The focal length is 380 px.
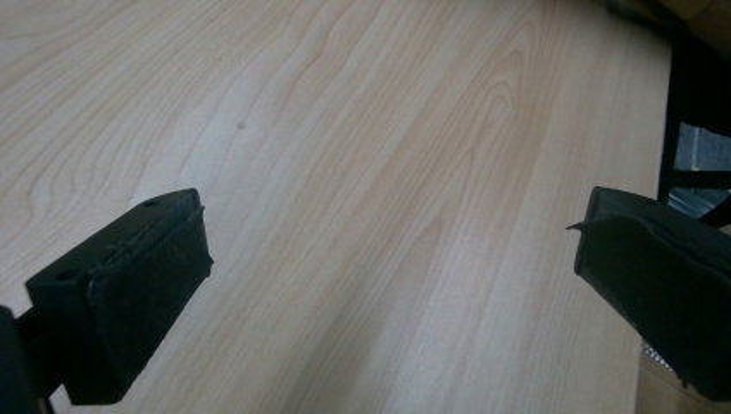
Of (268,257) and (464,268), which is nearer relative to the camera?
(268,257)

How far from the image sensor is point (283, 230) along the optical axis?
0.17 meters

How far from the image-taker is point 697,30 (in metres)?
0.30

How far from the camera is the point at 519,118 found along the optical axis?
241mm

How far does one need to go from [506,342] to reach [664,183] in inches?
7.07

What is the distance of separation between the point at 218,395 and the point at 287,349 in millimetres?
30

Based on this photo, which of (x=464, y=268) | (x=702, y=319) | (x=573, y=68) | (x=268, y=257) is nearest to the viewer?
(x=702, y=319)

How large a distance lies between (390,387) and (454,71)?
0.633 ft

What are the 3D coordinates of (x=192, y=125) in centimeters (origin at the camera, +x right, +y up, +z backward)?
(-8.7, 4.1, -18.7)

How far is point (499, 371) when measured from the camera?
17.0cm

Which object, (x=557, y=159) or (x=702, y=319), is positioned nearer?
(x=702, y=319)

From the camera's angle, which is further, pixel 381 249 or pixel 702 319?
pixel 381 249

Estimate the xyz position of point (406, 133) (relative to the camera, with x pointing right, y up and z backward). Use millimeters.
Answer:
(23, 42, -213)

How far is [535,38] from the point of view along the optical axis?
28.2 cm

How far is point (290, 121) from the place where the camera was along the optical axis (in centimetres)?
20.0

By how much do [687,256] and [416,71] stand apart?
20.0 cm

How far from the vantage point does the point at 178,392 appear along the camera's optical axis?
0.14 m

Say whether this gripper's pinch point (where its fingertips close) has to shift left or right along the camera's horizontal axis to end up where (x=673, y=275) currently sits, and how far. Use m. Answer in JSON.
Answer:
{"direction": "right", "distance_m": 0.044}

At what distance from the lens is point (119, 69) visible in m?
0.19

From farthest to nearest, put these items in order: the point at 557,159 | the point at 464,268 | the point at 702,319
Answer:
1. the point at 557,159
2. the point at 464,268
3. the point at 702,319

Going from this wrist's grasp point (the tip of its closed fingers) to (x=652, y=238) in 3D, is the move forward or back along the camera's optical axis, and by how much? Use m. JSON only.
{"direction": "back", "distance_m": 0.043}

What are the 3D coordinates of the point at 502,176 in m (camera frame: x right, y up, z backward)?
(0.079, 0.018, -0.217)

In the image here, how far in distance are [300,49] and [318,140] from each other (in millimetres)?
67

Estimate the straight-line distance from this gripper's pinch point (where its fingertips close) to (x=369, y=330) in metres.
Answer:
0.07

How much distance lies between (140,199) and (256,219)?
5.2 cm

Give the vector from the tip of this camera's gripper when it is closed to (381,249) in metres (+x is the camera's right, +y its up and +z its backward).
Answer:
(-0.002, -0.018, -0.070)

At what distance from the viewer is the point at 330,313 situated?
16.4 cm
